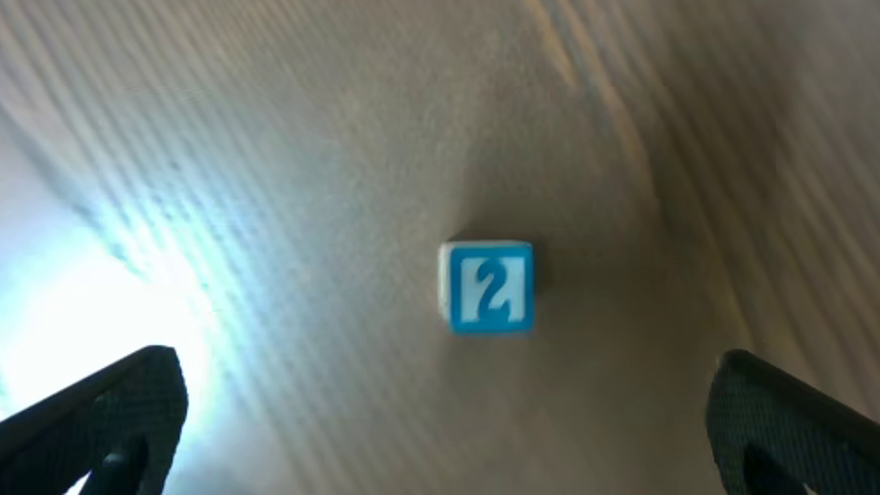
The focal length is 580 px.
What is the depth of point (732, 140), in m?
0.24
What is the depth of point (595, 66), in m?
0.24
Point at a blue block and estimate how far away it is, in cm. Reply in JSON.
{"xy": [485, 268], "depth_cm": 20.0}
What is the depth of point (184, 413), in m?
0.10
